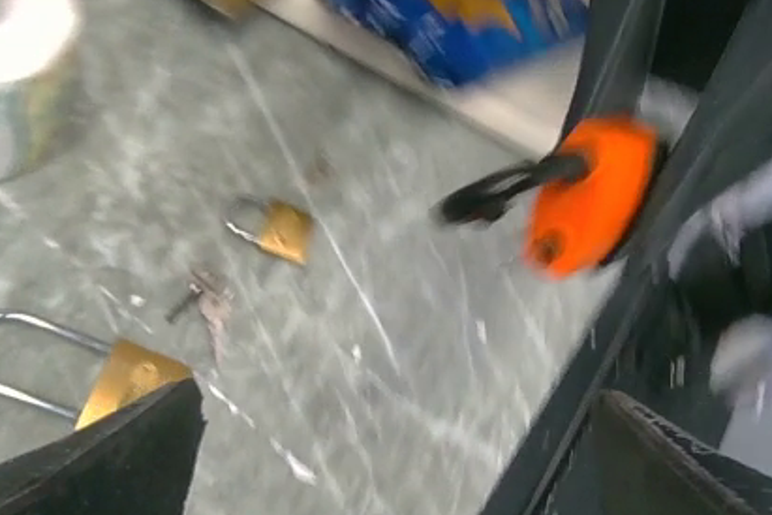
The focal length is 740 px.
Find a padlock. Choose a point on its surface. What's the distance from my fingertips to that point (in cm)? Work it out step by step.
Where the fingertips would meet: at (394, 406), depth ≈ 14.9 cm
Padlock: at (136, 371), depth ≈ 40.2 cm
Ahead = object depth - fingertip depth = 40.2 - 14.9 = 25.3 cm
Right of the fingertips ≈ -15.2 cm
Down from the fingertips ≈ 1.1 cm
Distance = sqrt(ahead^2 + right^2 + down^2) = sqrt(25.3^2 + (-15.2)^2 + 1.1^2) = 29.5 cm
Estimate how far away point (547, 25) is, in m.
0.591
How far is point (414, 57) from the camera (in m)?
0.514
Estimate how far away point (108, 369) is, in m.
0.396
